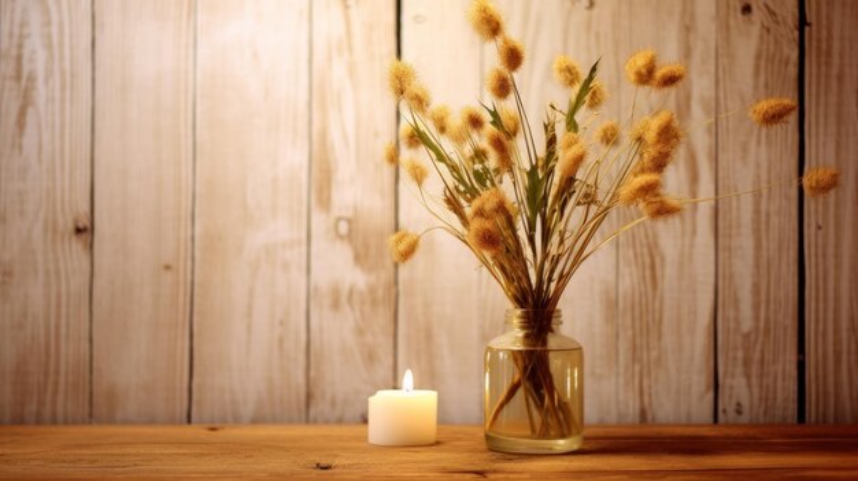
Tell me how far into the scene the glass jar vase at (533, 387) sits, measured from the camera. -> The depth is 123.7 centimetres.
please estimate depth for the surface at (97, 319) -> It's 147.3 centimetres away.
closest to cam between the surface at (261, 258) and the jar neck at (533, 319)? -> I'd say the jar neck at (533, 319).
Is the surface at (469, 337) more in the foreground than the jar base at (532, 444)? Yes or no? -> no
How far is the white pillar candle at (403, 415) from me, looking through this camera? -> About 129.0 centimetres from the camera.
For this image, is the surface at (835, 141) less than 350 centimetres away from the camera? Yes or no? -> yes
